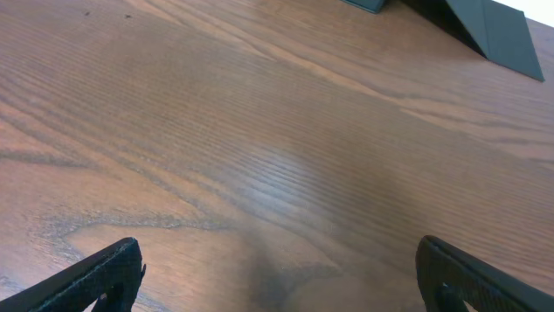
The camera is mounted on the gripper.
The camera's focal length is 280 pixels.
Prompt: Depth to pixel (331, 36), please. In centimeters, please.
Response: 34.5 cm or so.

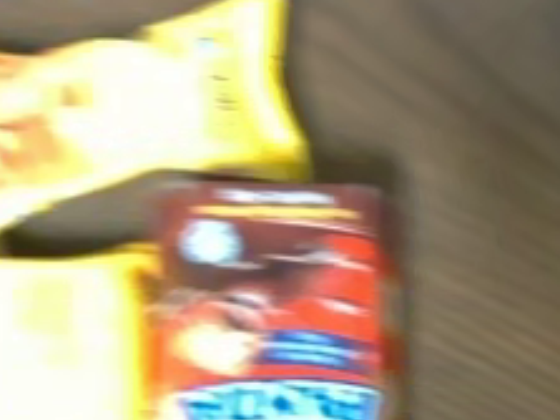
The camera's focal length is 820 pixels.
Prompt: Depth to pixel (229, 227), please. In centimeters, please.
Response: 26.1 cm or so.

